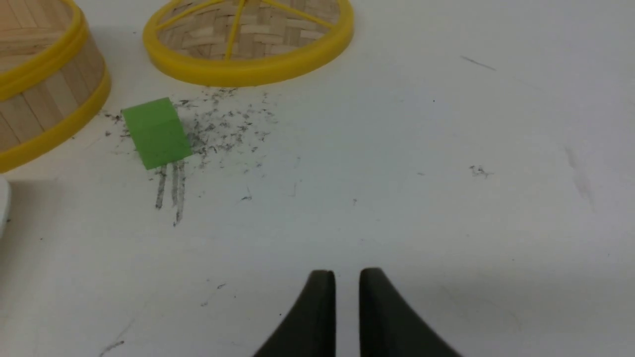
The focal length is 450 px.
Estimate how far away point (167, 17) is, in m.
0.422
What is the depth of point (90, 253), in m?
0.260
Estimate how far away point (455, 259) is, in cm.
23.7
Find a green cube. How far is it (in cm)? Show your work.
Pixel: (153, 122)
Edge pixels: (145, 103), (169, 162)
Span in the image = √((169 − 145)² + (162 − 103)²) = 64 px
Physical span ≈ 4.2 cm
Depth = focal length × physical span / span in the image = 450 × 4.2 / 64 = 29.5 cm
